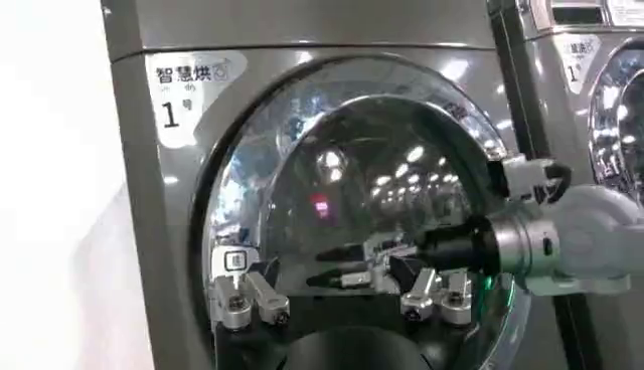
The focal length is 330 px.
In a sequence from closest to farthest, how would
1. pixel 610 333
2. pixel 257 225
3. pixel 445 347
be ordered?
pixel 445 347
pixel 257 225
pixel 610 333

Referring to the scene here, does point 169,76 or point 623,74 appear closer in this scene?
point 169,76

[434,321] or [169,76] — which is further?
[169,76]

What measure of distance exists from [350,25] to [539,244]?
406 mm

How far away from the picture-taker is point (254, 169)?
427mm

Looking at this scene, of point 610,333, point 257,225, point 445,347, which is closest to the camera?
point 445,347

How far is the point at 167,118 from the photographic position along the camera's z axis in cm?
41.8

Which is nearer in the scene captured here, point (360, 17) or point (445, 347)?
point (445, 347)

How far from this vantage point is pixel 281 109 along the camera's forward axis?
0.455 m

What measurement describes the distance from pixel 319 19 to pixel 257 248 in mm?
353

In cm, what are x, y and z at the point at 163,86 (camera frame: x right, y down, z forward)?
(-20.3, -13.0, 42.0)

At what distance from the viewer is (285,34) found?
1.572 ft

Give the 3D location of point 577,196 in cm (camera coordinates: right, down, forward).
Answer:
(26.8, 0.8, 34.7)

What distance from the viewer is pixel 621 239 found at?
12.61 inches

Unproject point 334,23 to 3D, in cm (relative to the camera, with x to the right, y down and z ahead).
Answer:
(1.8, -25.6, 51.1)

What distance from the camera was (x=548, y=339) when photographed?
546 millimetres

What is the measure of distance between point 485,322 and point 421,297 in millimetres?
396

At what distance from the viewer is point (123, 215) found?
447mm

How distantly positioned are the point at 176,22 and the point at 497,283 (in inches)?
22.43

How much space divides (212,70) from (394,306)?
15.61 inches

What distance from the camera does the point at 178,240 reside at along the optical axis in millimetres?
405

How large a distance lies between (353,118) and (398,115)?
0.077 metres

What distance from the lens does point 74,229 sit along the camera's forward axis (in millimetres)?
440
